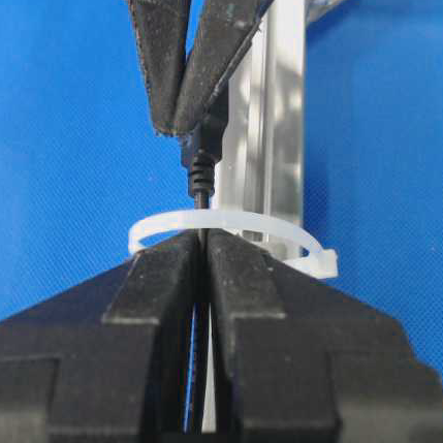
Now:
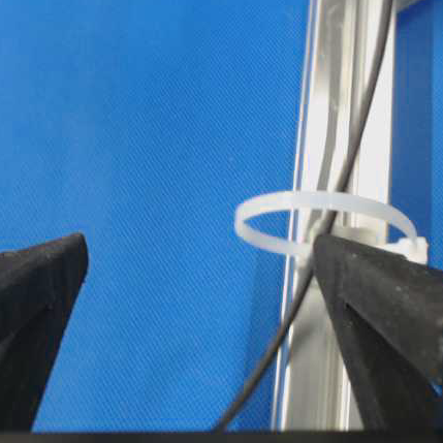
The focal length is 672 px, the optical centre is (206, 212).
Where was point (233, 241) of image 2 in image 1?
hidden
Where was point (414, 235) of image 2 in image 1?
[318, 250]
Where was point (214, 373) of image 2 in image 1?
hidden
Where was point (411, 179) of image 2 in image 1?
[333, 190]
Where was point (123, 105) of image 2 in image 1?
[38, 130]
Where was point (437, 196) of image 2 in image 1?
[359, 206]
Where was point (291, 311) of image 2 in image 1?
hidden
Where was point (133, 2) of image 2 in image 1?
[48, 25]
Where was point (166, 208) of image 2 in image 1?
[84, 233]
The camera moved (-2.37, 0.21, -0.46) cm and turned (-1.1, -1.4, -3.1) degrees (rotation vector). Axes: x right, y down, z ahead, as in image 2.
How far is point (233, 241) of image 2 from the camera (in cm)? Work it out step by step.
In image 1: hidden, so can't triangulate
Estimated depth ≈ 24.1 cm
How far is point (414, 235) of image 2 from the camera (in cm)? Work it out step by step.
In image 1: (318, 250)
Lens distortion: small
With the camera's turn undone = (318, 250) rotated by (1.1, 1.4, 3.1) degrees = (333, 244)
Shift in x = 333 − 414 = -81 px
Pixels from centre = 333 − 206 = 127 px
Depth = (focal length × move right − pixels from centre × move ahead) / shift = (672 × (-2.37) − 127 × (-0.46)) / (-81) = (-1592.64 − (-58.42)) / (-81) = -1534.22 / (-81) = 18.9 cm
